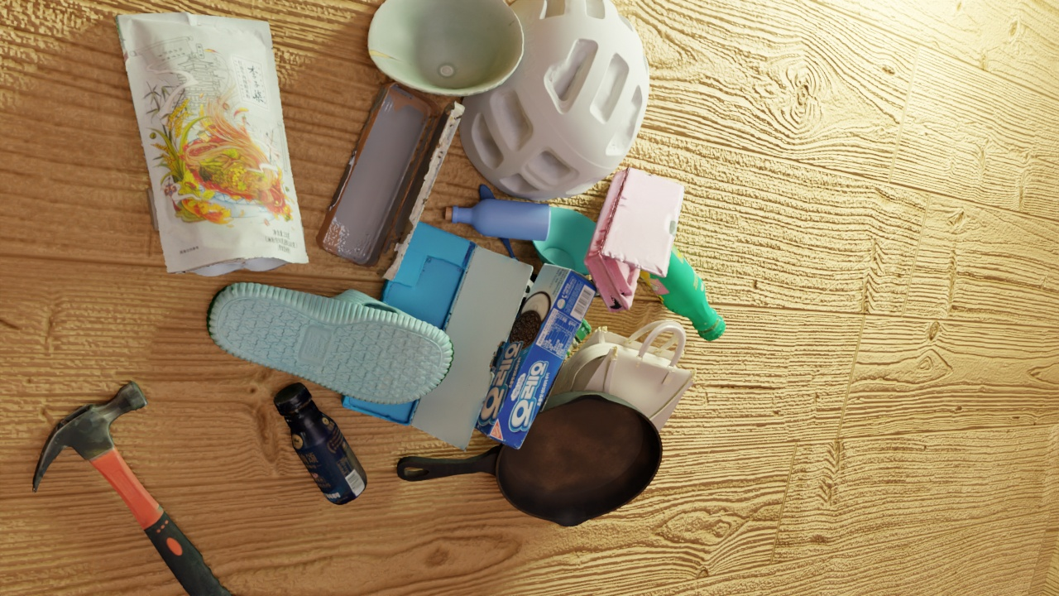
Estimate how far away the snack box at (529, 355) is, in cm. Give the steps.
Endpoints: (574, 271), (491, 438)
True size ≈ 23.1 cm
Size in the image = √((574 - 491)² + (438 - 271)²) = 186 px
Focal length ≈ 760 px
Depth = focal length · true size / size in the image = 760 · 23.1 / 186 = 94.4 cm
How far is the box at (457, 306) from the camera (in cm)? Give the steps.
Endpoints: (468, 240), (397, 424)
True size ≈ 24.3 cm
Size in the image = √((468 - 397)² + (424 - 240)²) = 197 px
Depth = focal length · true size / size in the image = 760 · 24.3 / 197 = 93.7 cm
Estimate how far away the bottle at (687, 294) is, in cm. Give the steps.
Endpoints: (668, 265), (722, 334)
True size ≈ 13.3 cm
Size in the image = √((722 - 668)² + (334 - 265)²) = 88 px
Depth = focal length · true size / size in the image = 760 · 13.3 / 88 = 114.9 cm
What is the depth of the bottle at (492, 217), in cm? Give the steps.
Endpoints: (446, 213), (550, 223)
True size ≈ 13.1 cm
Size in the image = √((550 - 446)² + (223 - 213)²) = 104 px
Depth = focal length · true size / size in the image = 760 · 13.1 / 104 = 95.7 cm
